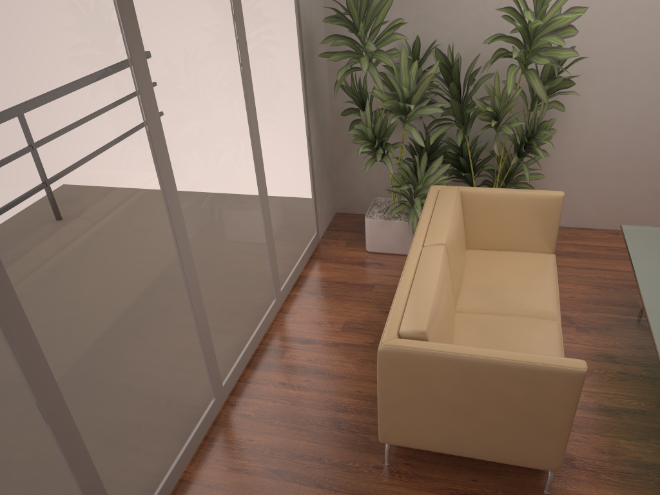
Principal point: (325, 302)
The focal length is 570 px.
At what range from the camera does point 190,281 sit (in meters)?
2.85

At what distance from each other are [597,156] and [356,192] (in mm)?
2029

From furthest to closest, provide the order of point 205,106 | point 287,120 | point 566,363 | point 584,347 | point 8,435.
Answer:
1. point 287,120
2. point 584,347
3. point 205,106
4. point 566,363
5. point 8,435

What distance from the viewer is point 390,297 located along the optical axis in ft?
13.8

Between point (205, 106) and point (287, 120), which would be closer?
point (205, 106)

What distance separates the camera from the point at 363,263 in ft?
15.2

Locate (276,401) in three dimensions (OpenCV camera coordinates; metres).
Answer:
(-0.29, 0.59, 3.40)

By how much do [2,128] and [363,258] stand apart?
10.8 ft

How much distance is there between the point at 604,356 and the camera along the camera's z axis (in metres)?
3.52

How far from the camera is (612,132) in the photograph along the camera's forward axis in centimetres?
438

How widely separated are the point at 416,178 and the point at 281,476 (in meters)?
2.62

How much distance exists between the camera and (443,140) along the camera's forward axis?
477cm

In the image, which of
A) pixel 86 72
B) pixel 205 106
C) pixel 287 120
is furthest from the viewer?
pixel 287 120

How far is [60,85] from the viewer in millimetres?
1894

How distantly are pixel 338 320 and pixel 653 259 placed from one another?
6.54 feet

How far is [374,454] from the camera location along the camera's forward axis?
3019 mm

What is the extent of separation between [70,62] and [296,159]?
7.81 ft

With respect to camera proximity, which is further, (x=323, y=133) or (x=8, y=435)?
(x=323, y=133)

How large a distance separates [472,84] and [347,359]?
7.41ft

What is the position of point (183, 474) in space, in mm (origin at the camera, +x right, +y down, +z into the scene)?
(-751, 902, 2997)

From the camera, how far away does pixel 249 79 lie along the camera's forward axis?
3265 mm

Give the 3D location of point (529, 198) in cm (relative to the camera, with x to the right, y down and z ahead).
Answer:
(132, -67, 368)

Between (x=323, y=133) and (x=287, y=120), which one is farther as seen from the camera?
(x=323, y=133)
